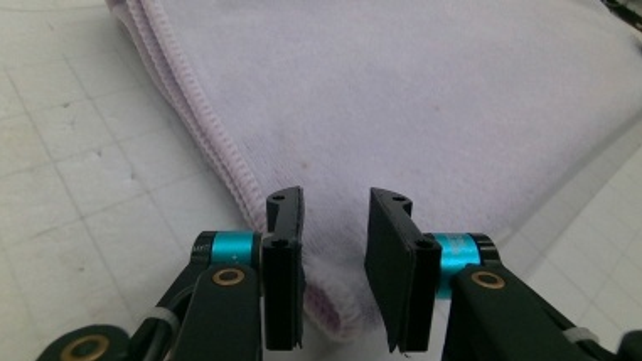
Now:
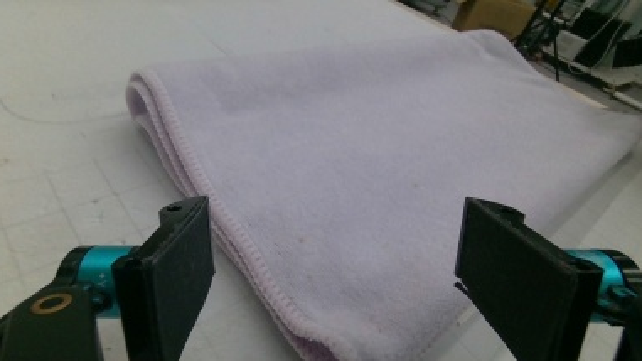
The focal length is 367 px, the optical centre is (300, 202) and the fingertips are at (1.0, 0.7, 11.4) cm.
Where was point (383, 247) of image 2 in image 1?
[396, 177]
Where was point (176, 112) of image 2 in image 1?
[161, 3]
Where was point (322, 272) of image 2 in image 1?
[325, 205]
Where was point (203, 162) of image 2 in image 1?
[195, 67]
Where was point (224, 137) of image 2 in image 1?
[220, 39]
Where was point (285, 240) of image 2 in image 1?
[286, 165]
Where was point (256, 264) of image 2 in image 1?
[253, 195]
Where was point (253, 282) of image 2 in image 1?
[246, 213]
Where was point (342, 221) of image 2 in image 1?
[352, 145]
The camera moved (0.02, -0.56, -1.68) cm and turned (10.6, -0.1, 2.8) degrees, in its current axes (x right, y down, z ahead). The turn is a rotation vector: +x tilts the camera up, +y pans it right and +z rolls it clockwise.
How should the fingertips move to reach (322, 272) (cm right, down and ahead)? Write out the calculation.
Same point in image 1: (325, 205)
Lens distortion: small
Corrected for the turn = (325, 205) rotated by (-10.6, 0.1, -2.8) degrees = (328, 272)
Disparity in x = 328 − 322 = 6 px, too small to triangulate
Estimated depth ≈ 13.8 cm
Right of the camera = (x − centre x) × depth ÷ focal length = (322 − 300) × 13.8 ÷ 367 = 0.8 cm
Down from the camera = (y − centre y) × depth ÷ focal length = (272 − 202) × 13.8 ÷ 367 = 2.6 cm
Offset = (right, down, depth) − fingertips = (0.8, 2.6, 13.8) − (1.0, 0.7, 11.4) = (-0.2, 1.9, 2.4) cm
If I closed now, would that point be between the fingertips? no
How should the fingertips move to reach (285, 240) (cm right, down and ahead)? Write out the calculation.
Same point in image 1: (286, 165)
Lens distortion: small
Corrected for the turn = (286, 165) rotated by (-10.6, 0.1, -2.8) degrees = (287, 234)
Disparity in y = 234 − 240 = -6 px, too small to triangulate
Estimated depth ≈ 14.5 cm
Right of the camera = (x − centre x) × depth ÷ focal length = (285 − 300) × 14.5 ÷ 367 = -0.6 cm
Down from the camera = (y − centre y) × depth ÷ focal length = (240 − 202) × 14.5 ÷ 367 = 1.5 cm
Offset = (right, down, depth) − fingertips = (-0.6, 1.5, 14.5) − (1.0, 0.7, 11.4) = (-1.6, 0.8, 3.1) cm
If I closed now, would that point be between the fingertips? no
